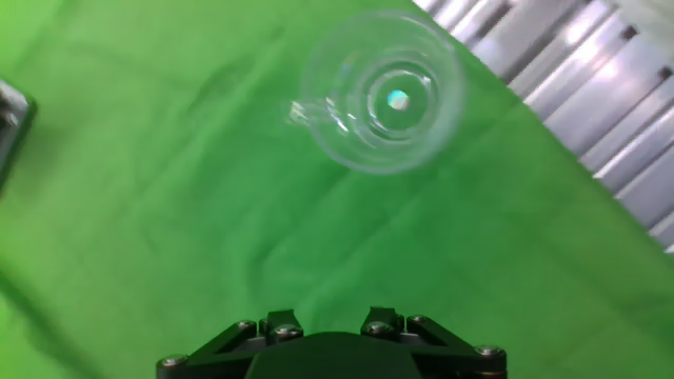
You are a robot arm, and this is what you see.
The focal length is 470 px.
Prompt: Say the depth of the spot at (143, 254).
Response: I'd say 17.8 in.

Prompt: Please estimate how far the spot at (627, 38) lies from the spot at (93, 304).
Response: About 20.5 in apart.

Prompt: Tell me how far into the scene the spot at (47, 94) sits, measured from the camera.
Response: Depth: 17.5 in.

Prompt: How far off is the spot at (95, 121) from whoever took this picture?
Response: Roughly 17.3 in from the viewpoint.

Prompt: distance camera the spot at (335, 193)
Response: 16.2 in, roughly.

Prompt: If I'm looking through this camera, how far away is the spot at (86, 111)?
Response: 17.3 in from the camera.

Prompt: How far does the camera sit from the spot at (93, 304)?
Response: 18.5 in, roughly.

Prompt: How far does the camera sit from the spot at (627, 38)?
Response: 14.0 in from the camera.

